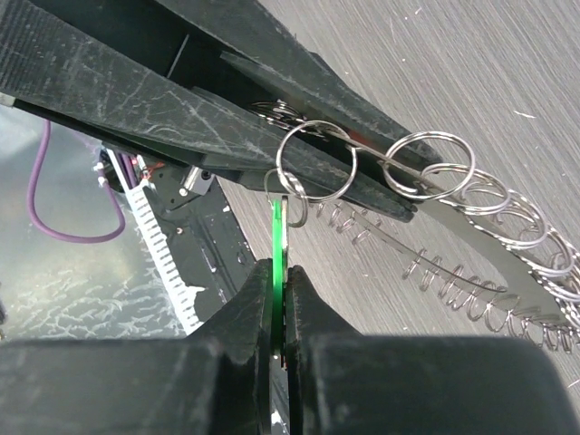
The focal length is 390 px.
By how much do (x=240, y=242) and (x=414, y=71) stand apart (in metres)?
0.312

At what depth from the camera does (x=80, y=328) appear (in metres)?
0.543

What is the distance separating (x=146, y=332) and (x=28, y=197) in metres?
0.273

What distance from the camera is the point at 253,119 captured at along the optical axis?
111 mm

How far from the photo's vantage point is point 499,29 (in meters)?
0.483

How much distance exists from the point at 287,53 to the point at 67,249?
1.845ft

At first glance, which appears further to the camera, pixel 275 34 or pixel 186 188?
pixel 186 188

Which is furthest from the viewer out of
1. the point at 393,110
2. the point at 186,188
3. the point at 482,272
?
the point at 186,188

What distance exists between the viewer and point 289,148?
0.113 meters

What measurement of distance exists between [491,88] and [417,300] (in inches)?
10.80

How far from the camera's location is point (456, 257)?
18.43 inches

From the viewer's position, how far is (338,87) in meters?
0.110

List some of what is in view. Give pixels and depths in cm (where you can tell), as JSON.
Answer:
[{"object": "purple cable", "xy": [72, 237]}, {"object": "green-headed key", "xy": [277, 231], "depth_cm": 11.6}, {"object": "small ring", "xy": [317, 161]}]

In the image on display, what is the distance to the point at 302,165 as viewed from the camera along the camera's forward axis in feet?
0.373

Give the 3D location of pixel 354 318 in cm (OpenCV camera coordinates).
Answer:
(8.0, 12.5, 48.2)

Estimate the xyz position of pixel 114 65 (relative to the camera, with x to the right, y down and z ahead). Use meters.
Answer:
(-0.045, -0.039, 0.101)

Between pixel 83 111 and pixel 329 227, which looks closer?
pixel 83 111

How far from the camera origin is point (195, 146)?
0.365 feet
